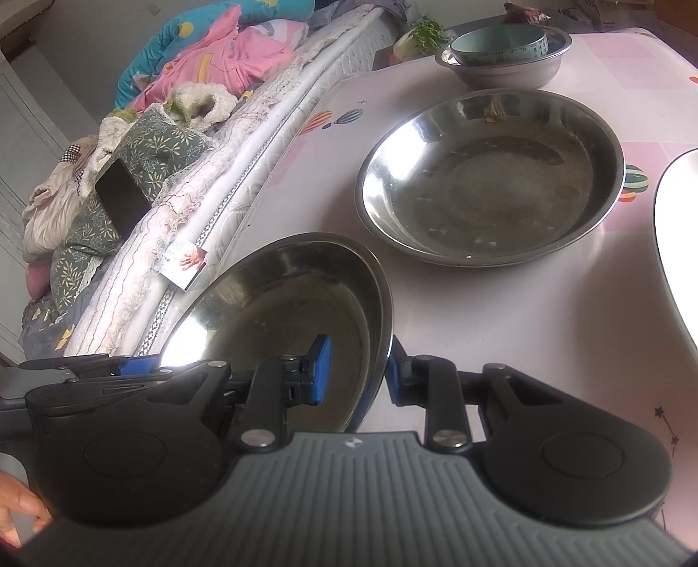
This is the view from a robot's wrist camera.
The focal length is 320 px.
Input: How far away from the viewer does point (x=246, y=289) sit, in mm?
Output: Maybe 217 millimetres.
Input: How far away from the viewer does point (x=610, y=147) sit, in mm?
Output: Maybe 150 millimetres.
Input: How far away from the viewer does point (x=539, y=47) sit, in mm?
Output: Maybe 231 millimetres.
